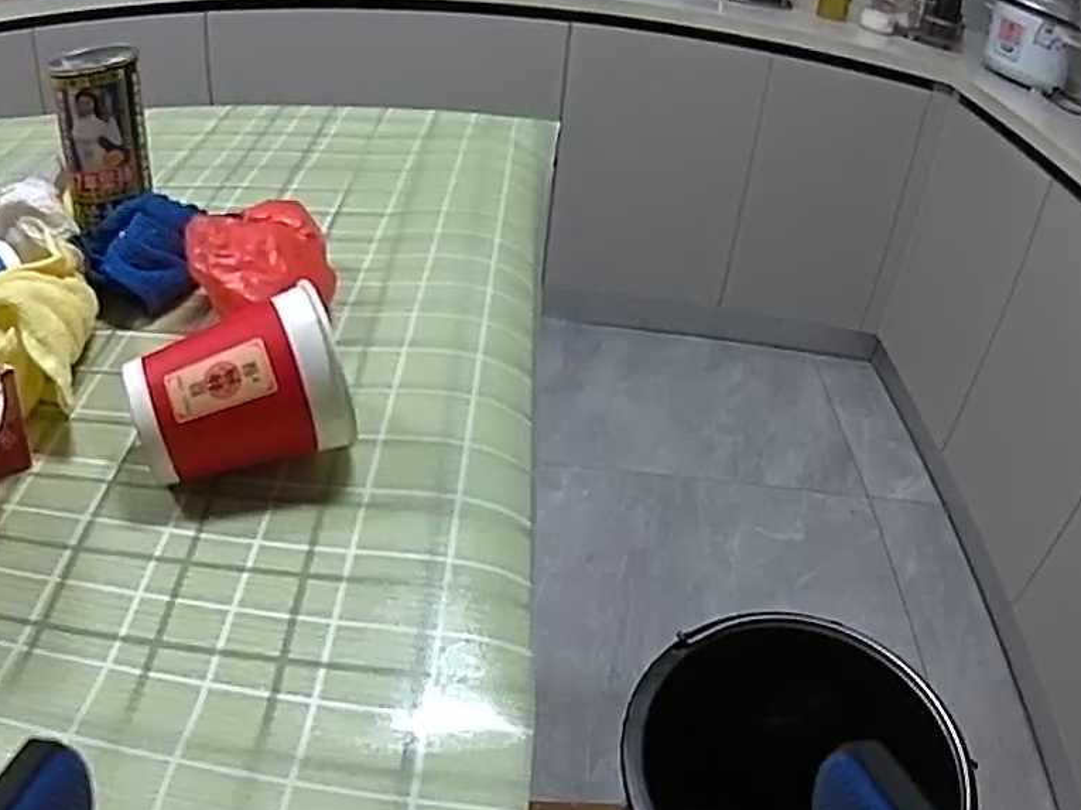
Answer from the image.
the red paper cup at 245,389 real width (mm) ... 80
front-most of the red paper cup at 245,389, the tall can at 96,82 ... red paper cup
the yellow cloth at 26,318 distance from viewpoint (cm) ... 33.9
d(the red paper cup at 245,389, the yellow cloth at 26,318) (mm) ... 117
